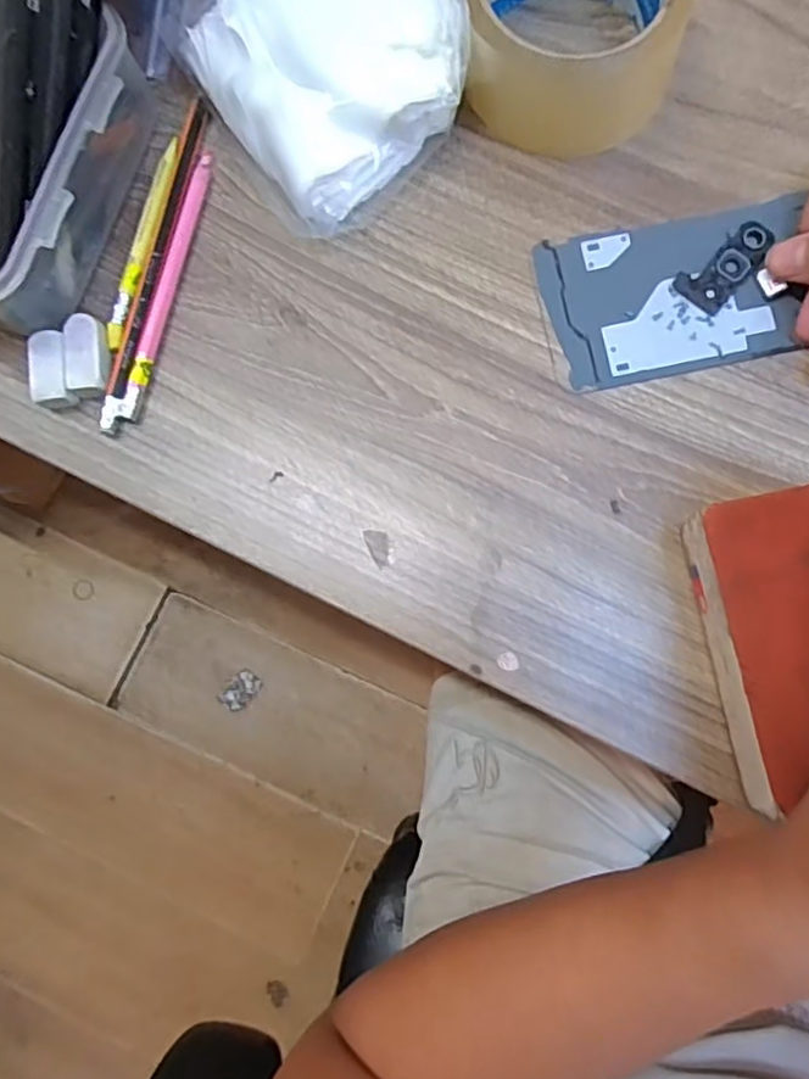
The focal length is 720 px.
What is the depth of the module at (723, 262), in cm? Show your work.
Opposite edges: (764, 225), (689, 302)
Physical size parallel to the image plane ≈ 4.7 cm
Size in the image = √((764 - 689)² + (302 - 225)²) = 107 px
Distance from the camera = focal length · physical size / size in the image = 720 · 4.7 / 107 = 31.6 cm
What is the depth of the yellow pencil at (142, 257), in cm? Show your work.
Opposite edges: (177, 137), (109, 350)
Physical size parallel to the image plane ≈ 10.0 cm
Size in the image = √((177 - 109)² + (350 - 137)²) = 224 px
Distance from the camera = focal length · physical size / size in the image = 720 · 10.0 / 224 = 32.1 cm
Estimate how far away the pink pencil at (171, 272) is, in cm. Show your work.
Opposite edges: (207, 152), (127, 424)
Physical size parallel to the image plane ≈ 12.6 cm
Size in the image = √((207 - 127)² + (424 - 152)²) = 284 px
Distance from the camera = focal length · physical size / size in the image = 720 · 12.6 / 284 = 31.9 cm
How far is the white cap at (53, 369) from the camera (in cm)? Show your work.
Opposite edges: (39, 331), (57, 409)
Physical size parallel to the image plane ≈ 3.4 cm
Size in the image = √((57 - 39)² + (409 - 331)²) = 80 px
Distance from the camera = focal length · physical size / size in the image = 720 · 3.4 / 80 = 30.6 cm
